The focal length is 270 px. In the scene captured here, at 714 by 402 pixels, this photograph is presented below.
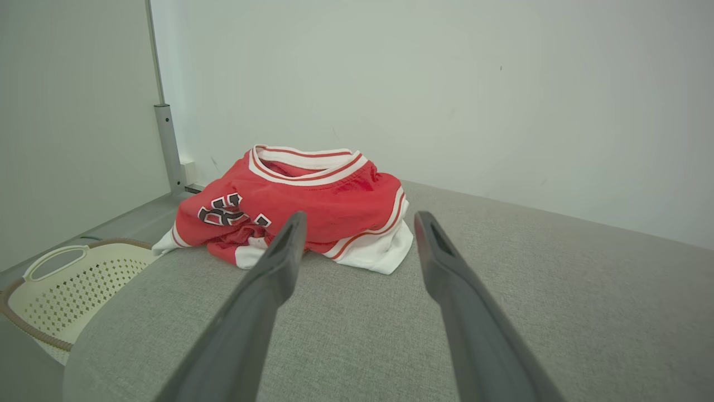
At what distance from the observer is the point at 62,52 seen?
556 mm

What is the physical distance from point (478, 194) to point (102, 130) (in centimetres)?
98.0

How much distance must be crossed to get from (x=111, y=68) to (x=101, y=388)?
0.800m

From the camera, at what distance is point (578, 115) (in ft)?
1.890

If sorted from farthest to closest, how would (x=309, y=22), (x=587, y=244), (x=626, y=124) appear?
(x=309, y=22), (x=626, y=124), (x=587, y=244)

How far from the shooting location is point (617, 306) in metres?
0.243

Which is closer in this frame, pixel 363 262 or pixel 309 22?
pixel 363 262

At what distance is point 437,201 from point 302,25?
59.1 centimetres

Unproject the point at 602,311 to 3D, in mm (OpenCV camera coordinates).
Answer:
(228, 108, 237)

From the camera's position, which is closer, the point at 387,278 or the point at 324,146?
the point at 387,278

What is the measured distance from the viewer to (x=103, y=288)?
57.2 cm

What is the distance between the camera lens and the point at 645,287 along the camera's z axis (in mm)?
267

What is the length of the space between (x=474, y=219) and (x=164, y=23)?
101.1cm

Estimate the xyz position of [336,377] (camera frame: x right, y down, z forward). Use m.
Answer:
(-0.013, 0.130, 0.188)

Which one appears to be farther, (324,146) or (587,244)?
(324,146)

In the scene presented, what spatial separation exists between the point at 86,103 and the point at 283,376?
32.10 inches

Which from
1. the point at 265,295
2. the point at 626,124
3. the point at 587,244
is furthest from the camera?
the point at 626,124

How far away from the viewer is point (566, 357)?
0.201m

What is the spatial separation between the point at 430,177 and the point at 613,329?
532 millimetres

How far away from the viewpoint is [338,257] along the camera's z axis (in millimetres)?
281

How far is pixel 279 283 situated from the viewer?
8.0cm

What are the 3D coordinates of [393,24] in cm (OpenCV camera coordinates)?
(9.1, -40.2, 63.4)

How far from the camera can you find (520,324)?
0.226 meters
